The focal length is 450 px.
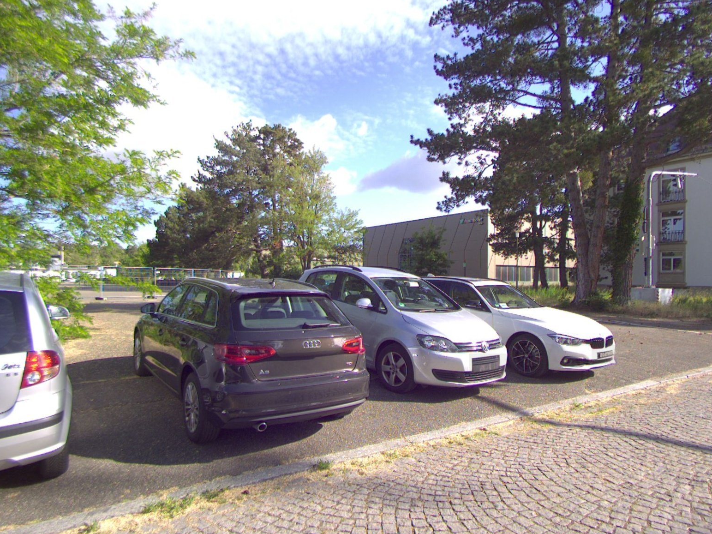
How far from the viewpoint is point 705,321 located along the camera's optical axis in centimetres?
1498

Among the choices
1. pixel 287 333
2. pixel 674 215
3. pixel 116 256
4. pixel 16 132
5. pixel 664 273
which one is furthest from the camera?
pixel 674 215

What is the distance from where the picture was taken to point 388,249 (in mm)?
75242

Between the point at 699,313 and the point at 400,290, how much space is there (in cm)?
1439

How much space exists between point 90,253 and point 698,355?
13.0 m

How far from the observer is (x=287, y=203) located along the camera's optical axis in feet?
144

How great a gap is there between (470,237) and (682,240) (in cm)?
2384

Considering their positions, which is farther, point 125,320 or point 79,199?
point 125,320

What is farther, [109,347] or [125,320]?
[125,320]

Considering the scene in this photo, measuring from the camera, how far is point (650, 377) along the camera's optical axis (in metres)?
7.42

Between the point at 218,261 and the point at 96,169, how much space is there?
3801cm

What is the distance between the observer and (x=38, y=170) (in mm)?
7563

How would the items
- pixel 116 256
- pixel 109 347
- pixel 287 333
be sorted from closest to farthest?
pixel 287 333, pixel 109 347, pixel 116 256

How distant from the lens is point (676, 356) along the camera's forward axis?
9.13 meters

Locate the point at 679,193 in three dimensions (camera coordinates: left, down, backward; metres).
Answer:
(-28.58, -6.27, -41.91)

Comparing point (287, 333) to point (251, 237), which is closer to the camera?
point (287, 333)

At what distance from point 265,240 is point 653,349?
44912 millimetres

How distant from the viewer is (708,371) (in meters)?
8.27

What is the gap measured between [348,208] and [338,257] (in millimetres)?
5533

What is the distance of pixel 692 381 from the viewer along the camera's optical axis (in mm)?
7207

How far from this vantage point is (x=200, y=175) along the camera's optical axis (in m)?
49.4

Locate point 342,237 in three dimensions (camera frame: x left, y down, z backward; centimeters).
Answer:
(143, -280, -4485)

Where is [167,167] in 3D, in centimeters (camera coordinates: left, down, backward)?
(459, -231, -1084)
